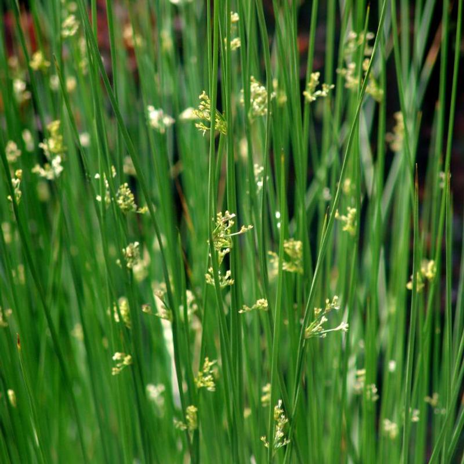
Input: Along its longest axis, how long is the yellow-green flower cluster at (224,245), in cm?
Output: Approx. 4.8 cm.
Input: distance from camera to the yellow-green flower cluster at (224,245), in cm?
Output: Approx. 60.1 cm.
